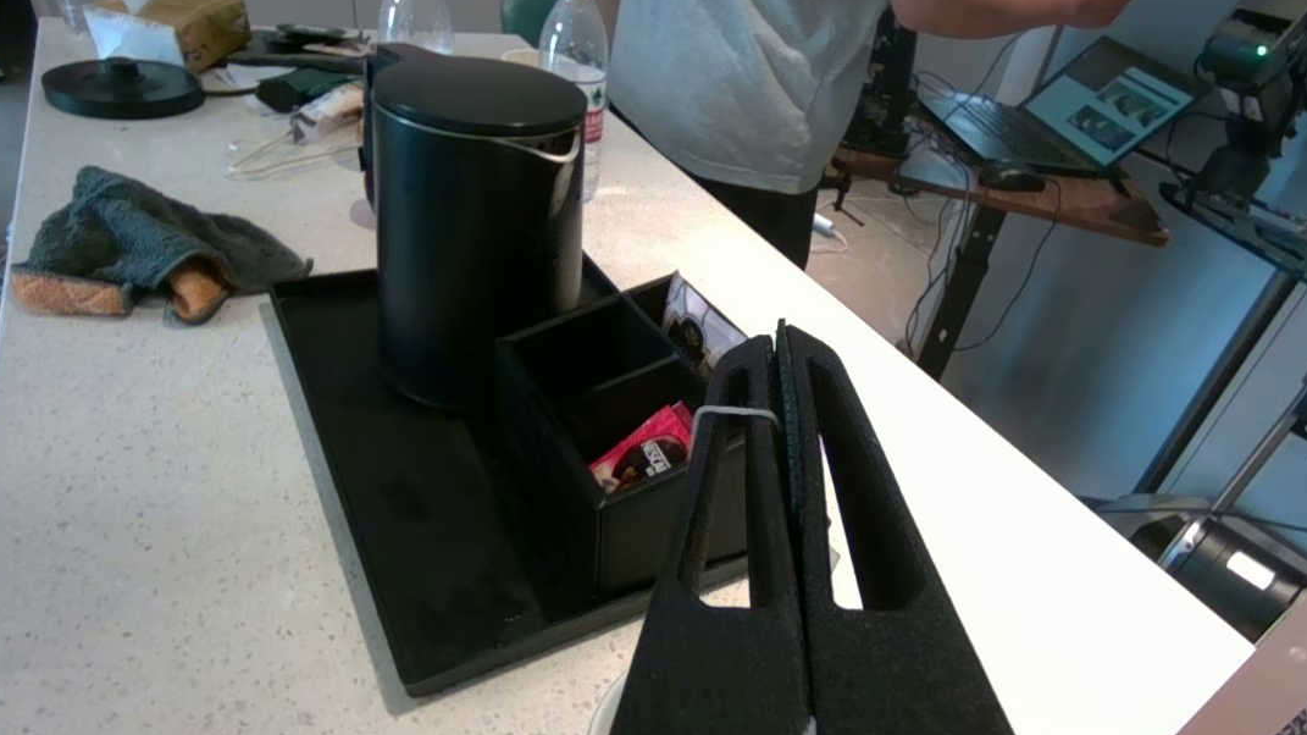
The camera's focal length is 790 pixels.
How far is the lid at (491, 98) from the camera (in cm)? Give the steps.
Physical size ≈ 11.5 cm
Edge pixels: (374, 79), (583, 113)
Apparent size = sqrt((583 - 374)^2 + (113 - 79)^2) = 212 px
Distance = focal length * physical size / apparent size = 790 * 11.5 / 212 = 42.9 cm
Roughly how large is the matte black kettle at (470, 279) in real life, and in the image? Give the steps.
Physical size ≈ 21.2 cm
Edge pixels: (466, 408), (477, 59)
Apparent size = sqrt((477 - 466)^2 + (408 - 59)^2) = 349 px
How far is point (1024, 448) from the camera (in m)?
1.71
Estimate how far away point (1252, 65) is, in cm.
88.9
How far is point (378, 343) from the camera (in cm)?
51.2
